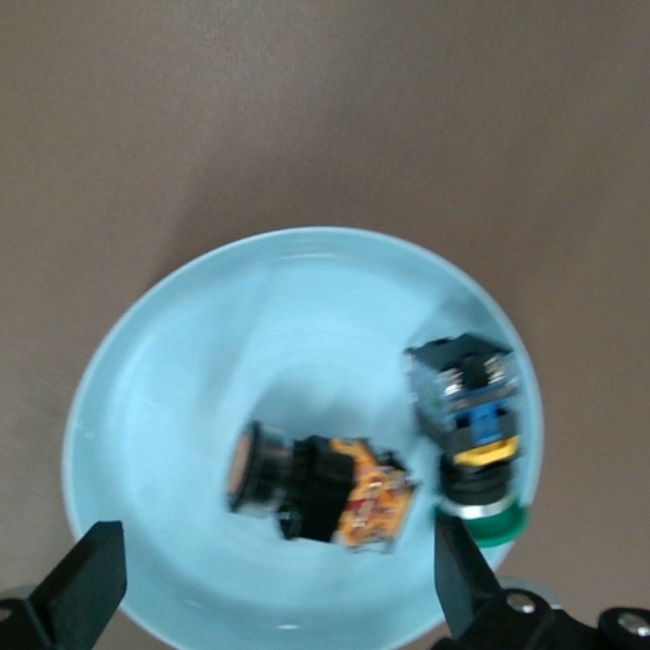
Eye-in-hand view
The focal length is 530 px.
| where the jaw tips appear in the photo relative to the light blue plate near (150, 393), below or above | Below. |
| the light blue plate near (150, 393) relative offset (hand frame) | Left: 5.3 centimetres, up: 3.5 centimetres and forward: 4.2 centimetres. |
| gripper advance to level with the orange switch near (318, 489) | 2.6 centimetres. |
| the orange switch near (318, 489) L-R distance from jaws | Right: 1.1 centimetres. |
